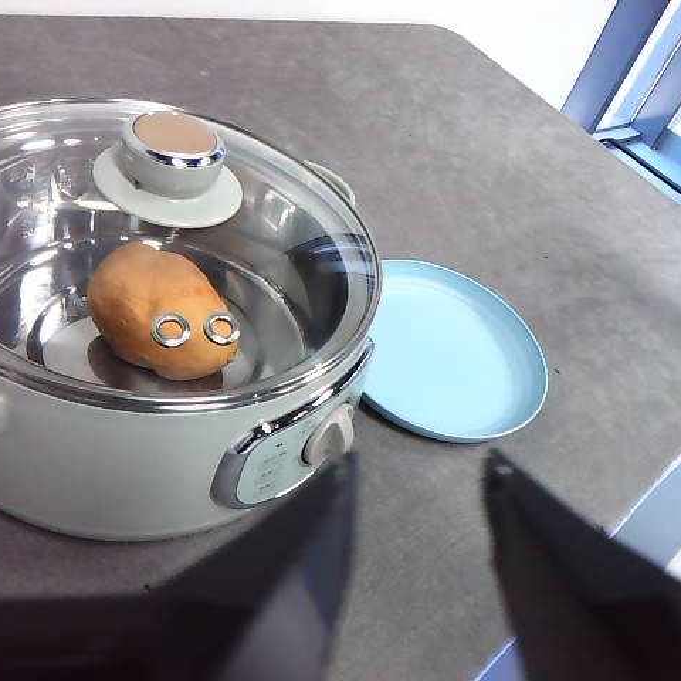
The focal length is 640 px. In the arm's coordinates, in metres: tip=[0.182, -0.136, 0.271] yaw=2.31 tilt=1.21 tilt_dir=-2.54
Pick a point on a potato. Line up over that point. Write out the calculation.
Potato: at (158, 311)
Spot straight below the gripper: below the image
Gap right in the image ≈ -0.098 m
Gap up in the image ≈ 0.195 m
Image right, in the arm's axes = (cos(yaw), sin(yaw)) = (cos(2.31), sin(2.31)) = (-0.674, 0.739)
Image up, in the arm's axes = (-sin(yaw), cos(yaw)) = (-0.739, -0.674)
Move = gap right · image right + gap up · image up = -0.098 · (-0.674, 0.739) + 0.195 · (-0.739, -0.674) = (-0.078, -0.204) m
Target = tip + move = (0.182, -0.136) + (-0.078, -0.204) = (0.104, -0.340) m
Distance to move = √((-0.078)² + (-0.204)²) = 0.218 m
Lined up already (within 0.02 m)? 0.218 ≥ 0.02, so no
